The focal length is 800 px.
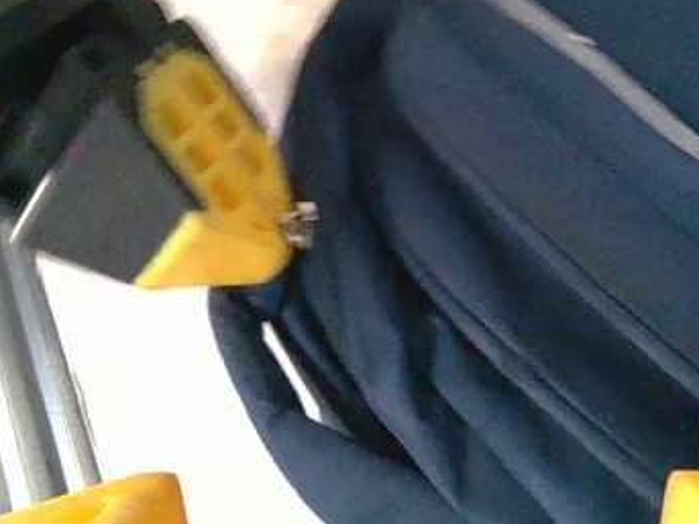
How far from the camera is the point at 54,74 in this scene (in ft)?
0.62

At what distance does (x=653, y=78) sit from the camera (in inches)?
8.91

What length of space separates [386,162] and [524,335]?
2.92 inches

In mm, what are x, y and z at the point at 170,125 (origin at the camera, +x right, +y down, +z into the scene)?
(-45, -34, 204)

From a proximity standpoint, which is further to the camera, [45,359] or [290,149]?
[45,359]

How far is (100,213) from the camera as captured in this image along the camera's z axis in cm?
20.5

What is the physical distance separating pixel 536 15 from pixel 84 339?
23.5 cm

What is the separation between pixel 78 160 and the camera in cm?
19.6

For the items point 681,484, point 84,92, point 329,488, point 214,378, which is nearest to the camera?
point 681,484

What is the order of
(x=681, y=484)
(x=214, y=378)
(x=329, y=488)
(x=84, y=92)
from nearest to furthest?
(x=681, y=484) → (x=84, y=92) → (x=329, y=488) → (x=214, y=378)

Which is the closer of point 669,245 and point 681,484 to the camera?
point 681,484

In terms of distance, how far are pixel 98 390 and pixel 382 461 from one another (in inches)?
6.59

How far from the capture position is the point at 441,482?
214mm

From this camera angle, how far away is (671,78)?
224mm

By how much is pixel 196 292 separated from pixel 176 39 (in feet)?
0.48

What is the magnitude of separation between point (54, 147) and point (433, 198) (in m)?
0.11

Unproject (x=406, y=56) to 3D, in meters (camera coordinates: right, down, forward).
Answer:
(0.019, -0.068, 0.263)

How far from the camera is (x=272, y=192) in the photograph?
0.23 metres

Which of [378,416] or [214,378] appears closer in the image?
[378,416]

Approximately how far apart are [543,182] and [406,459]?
0.287 feet

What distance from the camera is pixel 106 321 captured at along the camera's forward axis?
1.174ft

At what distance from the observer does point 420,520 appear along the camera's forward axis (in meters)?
0.22

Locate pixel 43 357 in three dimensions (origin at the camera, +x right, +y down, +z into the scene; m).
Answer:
(-0.133, 0.041, 0.366)
